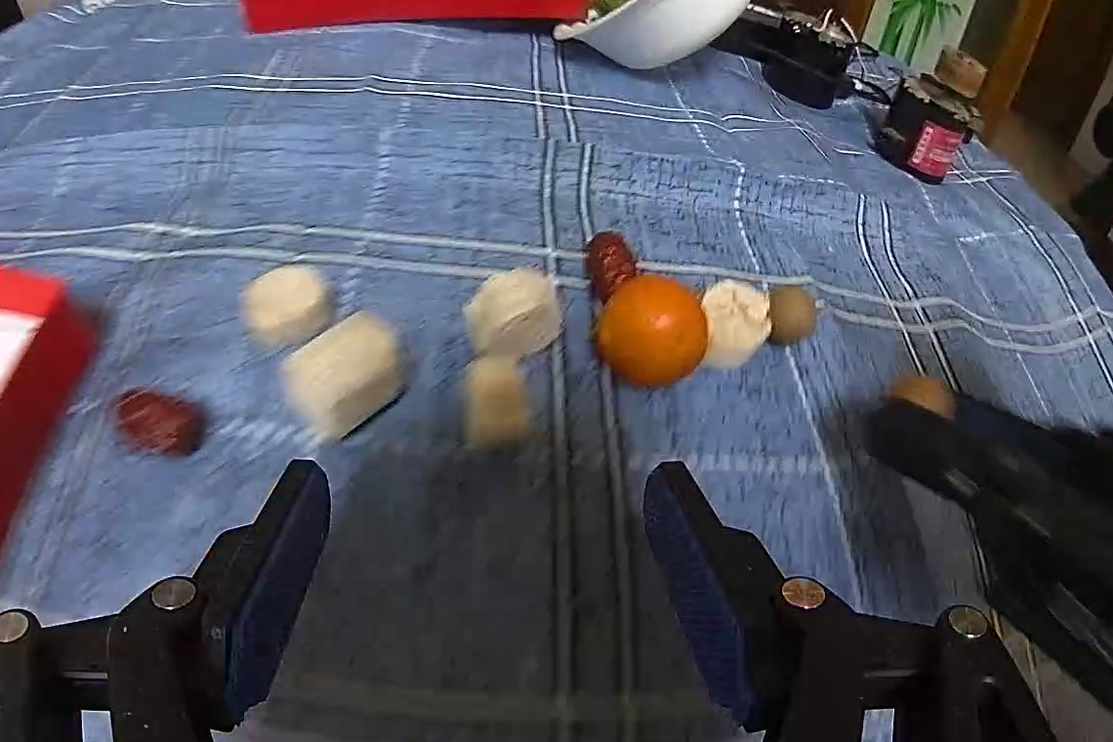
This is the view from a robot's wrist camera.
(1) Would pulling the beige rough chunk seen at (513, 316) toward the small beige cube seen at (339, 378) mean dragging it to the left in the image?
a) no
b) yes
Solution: b) yes
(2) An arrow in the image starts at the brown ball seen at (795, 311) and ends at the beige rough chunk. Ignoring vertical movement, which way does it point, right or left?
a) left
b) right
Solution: a) left
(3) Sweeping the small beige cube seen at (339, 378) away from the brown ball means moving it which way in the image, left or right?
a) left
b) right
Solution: a) left
